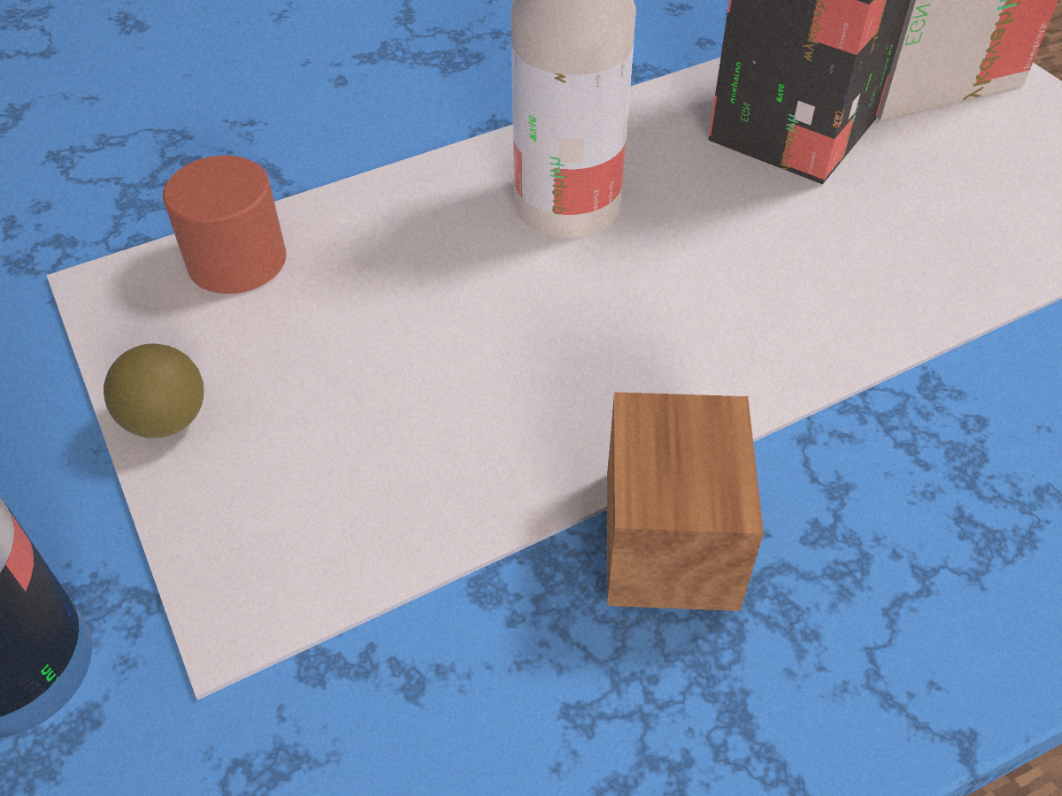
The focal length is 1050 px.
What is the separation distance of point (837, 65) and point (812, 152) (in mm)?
52

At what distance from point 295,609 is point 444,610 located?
5.6 cm

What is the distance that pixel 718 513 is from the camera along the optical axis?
0.360 m

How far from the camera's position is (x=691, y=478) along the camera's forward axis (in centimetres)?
37.0

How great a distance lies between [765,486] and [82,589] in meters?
0.275

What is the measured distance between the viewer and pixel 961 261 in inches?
20.49

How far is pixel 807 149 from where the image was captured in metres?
0.550

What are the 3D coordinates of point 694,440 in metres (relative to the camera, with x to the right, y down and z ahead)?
(0.059, 0.016, 0.381)

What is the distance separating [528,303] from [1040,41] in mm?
342

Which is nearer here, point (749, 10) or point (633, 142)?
point (749, 10)

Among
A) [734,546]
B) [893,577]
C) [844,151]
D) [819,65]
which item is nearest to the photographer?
[734,546]

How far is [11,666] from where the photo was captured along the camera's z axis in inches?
13.53

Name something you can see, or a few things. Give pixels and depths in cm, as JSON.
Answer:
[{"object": "block", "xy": [681, 501], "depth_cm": 36.4}]

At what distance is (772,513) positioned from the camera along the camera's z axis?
0.428m

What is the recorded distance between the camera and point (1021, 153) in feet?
1.892

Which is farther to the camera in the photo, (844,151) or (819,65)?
(844,151)

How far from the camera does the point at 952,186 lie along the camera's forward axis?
0.559 m

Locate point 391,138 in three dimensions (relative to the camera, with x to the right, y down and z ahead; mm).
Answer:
(-79, -147, 592)
